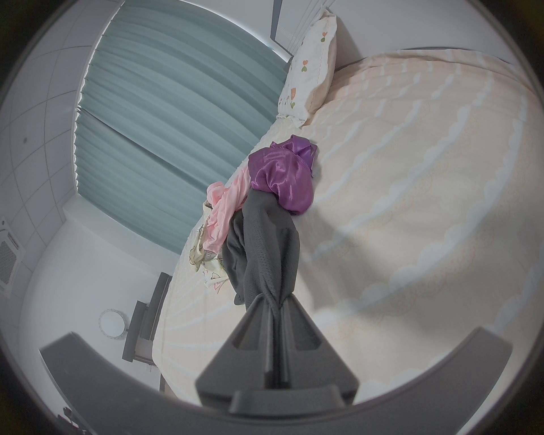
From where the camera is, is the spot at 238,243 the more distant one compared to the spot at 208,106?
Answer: no
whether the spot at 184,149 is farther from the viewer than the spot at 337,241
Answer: yes
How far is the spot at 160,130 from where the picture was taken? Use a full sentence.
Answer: The spot at 160,130 has a depth from the camera of 118.8 cm.
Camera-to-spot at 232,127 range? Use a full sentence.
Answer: In camera coordinates, the spot at 232,127 has a depth of 128.6 cm.
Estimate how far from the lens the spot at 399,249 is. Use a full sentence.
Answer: Looking through the camera, the spot at 399,249 is about 10.3 cm away.
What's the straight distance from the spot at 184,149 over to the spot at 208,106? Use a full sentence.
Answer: The real-world distance between the spot at 184,149 and the spot at 208,106 is approximately 53.6 cm.
